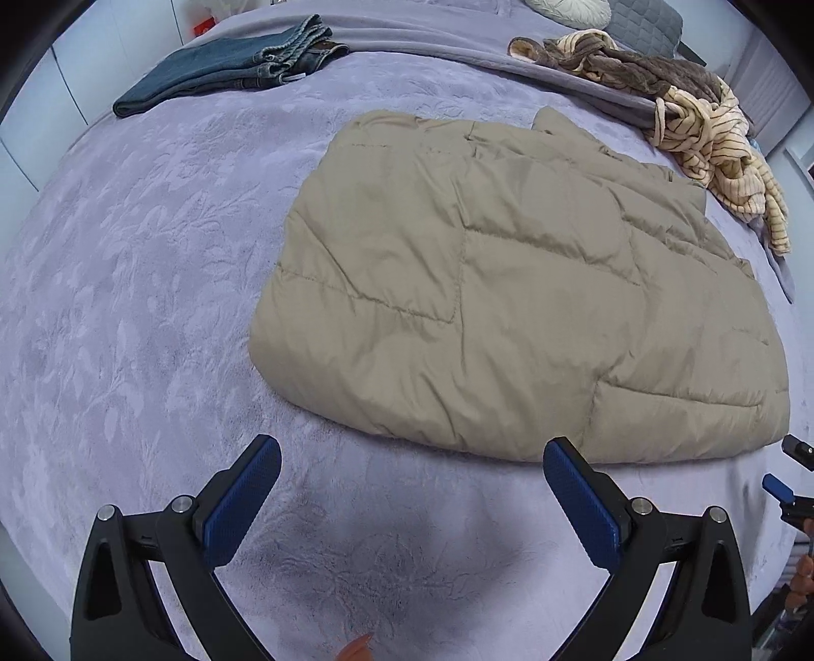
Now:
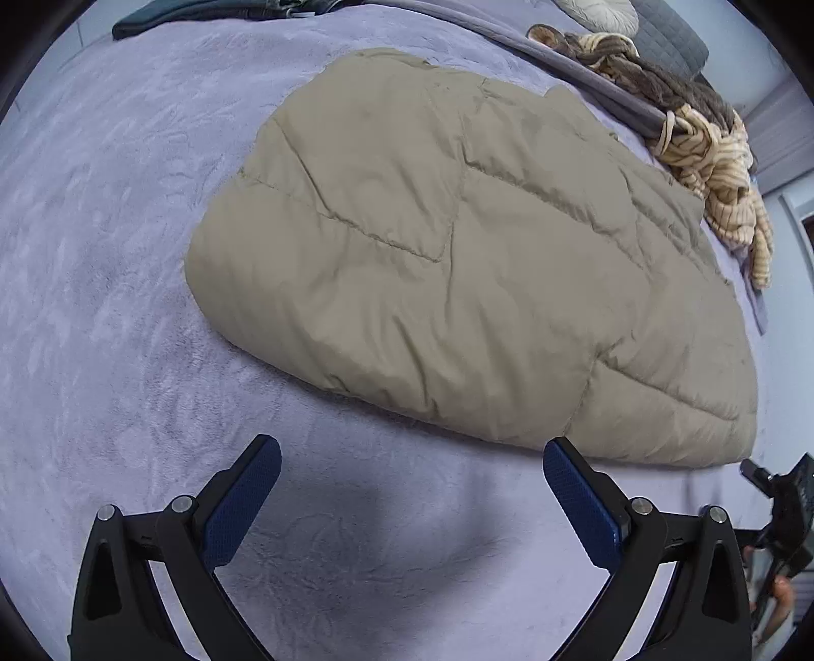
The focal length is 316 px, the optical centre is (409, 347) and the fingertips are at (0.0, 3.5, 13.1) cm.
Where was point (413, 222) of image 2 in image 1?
[427, 291]
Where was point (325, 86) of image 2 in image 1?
[332, 172]
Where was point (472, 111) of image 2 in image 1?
[462, 174]
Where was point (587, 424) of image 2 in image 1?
[598, 436]
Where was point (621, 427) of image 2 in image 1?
[631, 434]
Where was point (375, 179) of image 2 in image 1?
[391, 257]
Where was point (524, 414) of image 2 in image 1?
[537, 436]
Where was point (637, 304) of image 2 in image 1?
[632, 324]
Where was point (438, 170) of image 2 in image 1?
[442, 240]
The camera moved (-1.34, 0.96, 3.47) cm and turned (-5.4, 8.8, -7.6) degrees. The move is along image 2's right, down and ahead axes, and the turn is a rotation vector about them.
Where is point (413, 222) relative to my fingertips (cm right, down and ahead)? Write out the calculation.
In image 1: (427, 291)
Lens distortion: too large to triangulate
Estimated depth ≈ 13.6 cm
Right of the camera ≈ 0.2 cm
Down from the camera ≈ -5.7 cm
From the fingertips = (right, down, depth) - fingertips = (0.2, -5.7, 13.6) - (0.0, 3.5, 13.1) = (0.2, -9.2, 0.5) cm
Between the fingers? no
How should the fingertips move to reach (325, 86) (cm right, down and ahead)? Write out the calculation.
In image 1: (332, 172)
Lens distortion: too large to triangulate
Estimated depth ≈ 14.2 cm
Right of the camera ≈ -5.3 cm
Down from the camera ≈ -16.4 cm
From the fingertips = (right, down, depth) - fingertips = (-5.3, -16.4, 14.2) - (0.0, 3.5, 13.1) = (-5.3, -19.9, 1.1) cm
Between the fingers? no
